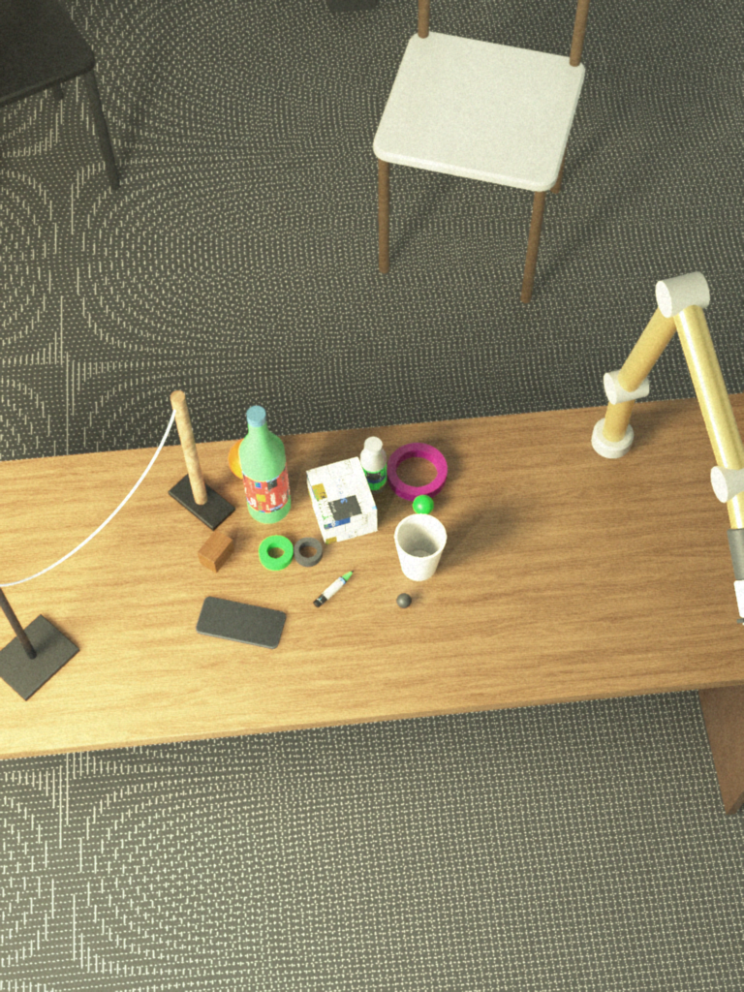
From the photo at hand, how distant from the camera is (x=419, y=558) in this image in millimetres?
2387

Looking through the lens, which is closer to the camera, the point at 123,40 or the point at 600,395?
the point at 600,395

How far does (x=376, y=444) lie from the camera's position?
97.01 inches

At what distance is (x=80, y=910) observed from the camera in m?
2.992

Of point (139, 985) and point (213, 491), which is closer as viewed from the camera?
point (213, 491)

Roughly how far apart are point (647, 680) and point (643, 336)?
1.880ft

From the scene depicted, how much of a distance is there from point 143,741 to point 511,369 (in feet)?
5.362

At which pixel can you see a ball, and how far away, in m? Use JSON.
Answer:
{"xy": [423, 505], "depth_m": 2.520}

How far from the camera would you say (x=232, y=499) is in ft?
8.424

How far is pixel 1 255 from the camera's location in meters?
3.829

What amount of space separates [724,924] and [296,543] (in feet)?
4.123

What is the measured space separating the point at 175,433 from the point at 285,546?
113.2cm

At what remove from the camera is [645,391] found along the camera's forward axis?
96.03 inches

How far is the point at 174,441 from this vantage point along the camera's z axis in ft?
11.626

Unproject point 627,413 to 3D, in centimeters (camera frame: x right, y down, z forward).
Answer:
(44.1, -14.3, 249.7)

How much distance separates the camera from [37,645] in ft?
7.931

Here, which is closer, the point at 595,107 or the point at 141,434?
the point at 141,434

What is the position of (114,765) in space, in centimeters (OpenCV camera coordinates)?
(-55.9, 58.7, 314.3)
